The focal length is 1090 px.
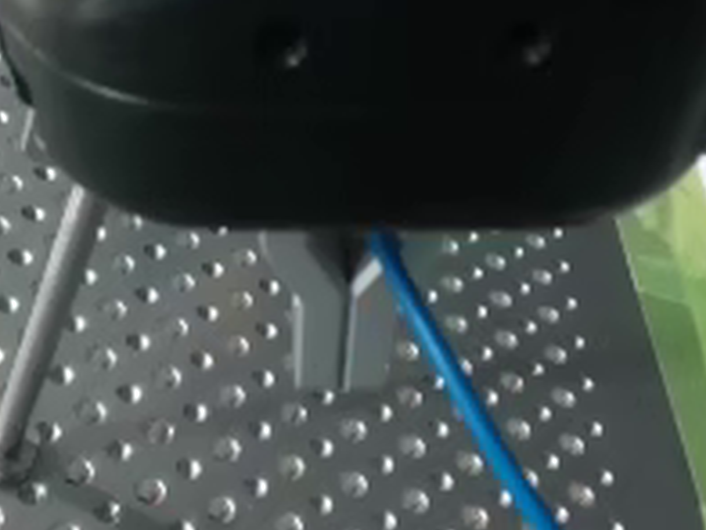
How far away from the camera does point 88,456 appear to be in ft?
0.95

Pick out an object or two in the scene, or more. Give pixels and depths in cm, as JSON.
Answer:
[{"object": "post", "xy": [45, 333], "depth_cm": 24.3}]

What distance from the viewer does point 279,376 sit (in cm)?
33.7

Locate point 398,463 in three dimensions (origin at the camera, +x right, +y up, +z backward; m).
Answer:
(0.014, -0.061, -0.334)

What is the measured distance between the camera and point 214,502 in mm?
298

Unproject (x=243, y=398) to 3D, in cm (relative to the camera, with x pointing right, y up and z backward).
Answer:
(-3.3, -4.0, -32.6)

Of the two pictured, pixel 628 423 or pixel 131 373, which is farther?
pixel 628 423

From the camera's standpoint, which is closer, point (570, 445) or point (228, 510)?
point (228, 510)

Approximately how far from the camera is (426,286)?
15.69 inches

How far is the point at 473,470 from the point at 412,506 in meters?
0.03

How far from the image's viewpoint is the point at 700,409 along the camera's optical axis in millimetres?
413

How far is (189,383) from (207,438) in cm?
1.9

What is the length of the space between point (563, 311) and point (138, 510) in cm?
19.7

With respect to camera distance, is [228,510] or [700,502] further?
[700,502]

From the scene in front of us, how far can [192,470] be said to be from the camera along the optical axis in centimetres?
30.3

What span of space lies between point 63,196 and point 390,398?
0.12 meters

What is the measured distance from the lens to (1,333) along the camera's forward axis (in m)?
0.30

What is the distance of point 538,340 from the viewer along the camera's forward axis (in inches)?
15.79
